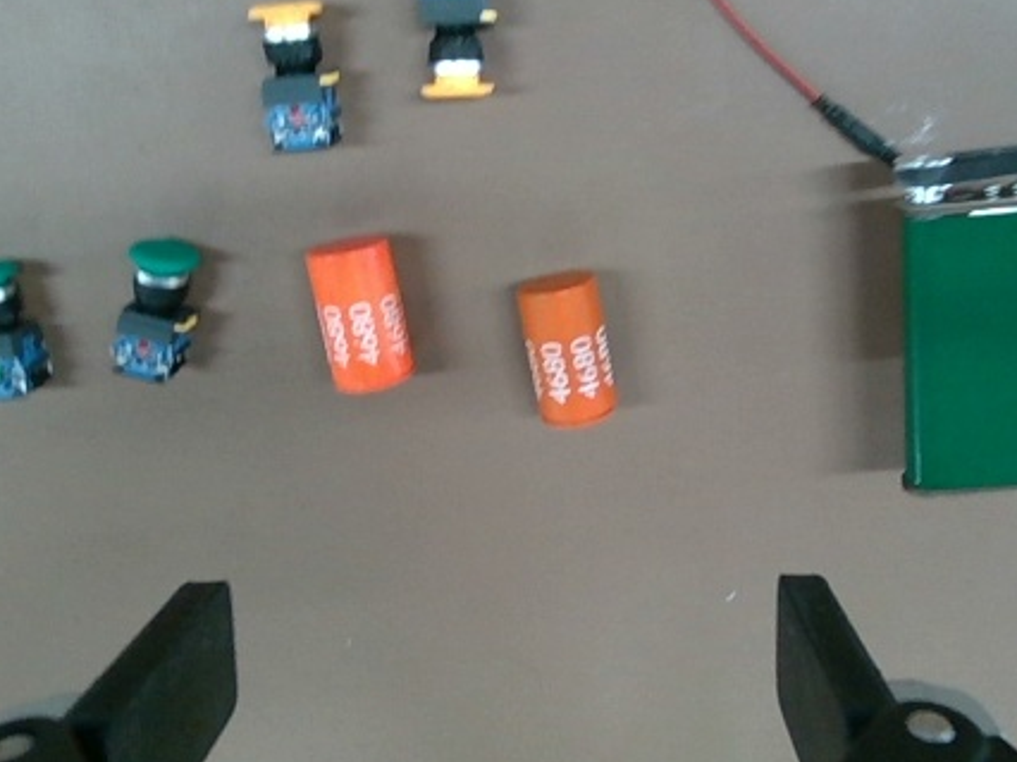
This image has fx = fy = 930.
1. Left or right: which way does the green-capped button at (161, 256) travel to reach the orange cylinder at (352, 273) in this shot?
Right.
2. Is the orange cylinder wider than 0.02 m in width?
Yes.
